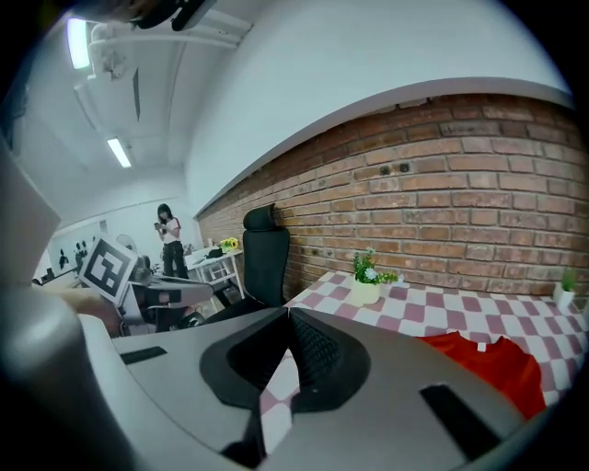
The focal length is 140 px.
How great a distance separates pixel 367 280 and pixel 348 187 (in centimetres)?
38.7

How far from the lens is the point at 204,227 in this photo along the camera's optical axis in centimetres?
294.0

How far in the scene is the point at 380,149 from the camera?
415mm

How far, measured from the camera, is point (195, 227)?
343.0cm

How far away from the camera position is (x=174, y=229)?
1905 millimetres

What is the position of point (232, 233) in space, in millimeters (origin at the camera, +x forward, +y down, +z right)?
(1644, -92, -720)

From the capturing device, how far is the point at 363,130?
42.9cm

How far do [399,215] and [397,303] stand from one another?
311 millimetres

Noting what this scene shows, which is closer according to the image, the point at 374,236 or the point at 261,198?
the point at 374,236

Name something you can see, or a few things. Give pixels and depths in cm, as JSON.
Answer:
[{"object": "person", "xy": [167, 240], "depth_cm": 185.9}]

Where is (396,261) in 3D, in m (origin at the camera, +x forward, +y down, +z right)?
(0.479, 0.085, 0.423)

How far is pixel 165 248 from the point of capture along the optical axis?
1.846 metres

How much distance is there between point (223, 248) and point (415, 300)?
1602mm

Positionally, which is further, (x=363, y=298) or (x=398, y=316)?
(x=363, y=298)

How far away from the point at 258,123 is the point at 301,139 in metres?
0.316

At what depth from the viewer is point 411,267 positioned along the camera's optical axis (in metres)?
0.435

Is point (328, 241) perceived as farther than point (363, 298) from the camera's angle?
Yes

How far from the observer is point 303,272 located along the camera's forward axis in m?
0.894
